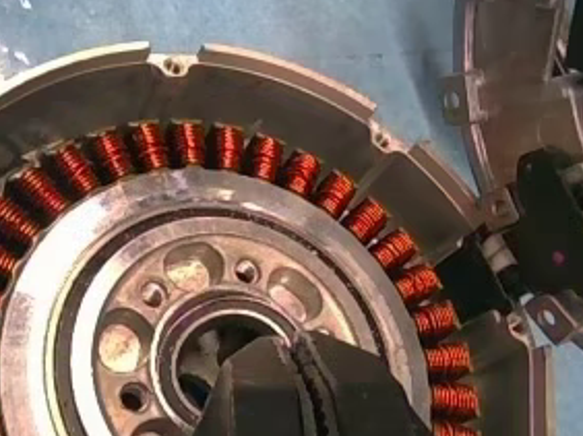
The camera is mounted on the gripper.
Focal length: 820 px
Of point 154,149 and point 414,116, which has the smaller depth? -> Point 154,149
please estimate depth for point 50,21
No need to be exact. -> 6 inches
depth from camera for point 238,346
No need to be exact. -> 4 inches
Point 67,350 is how far from the camera? No need to be exact. -> 4 inches
Please estimate how far point 154,149 lies from point 15,282. No need to be exact. -> 1 inch
Point 402,240: how much farther than point 15,282? No need to be exact. -> 1 inch
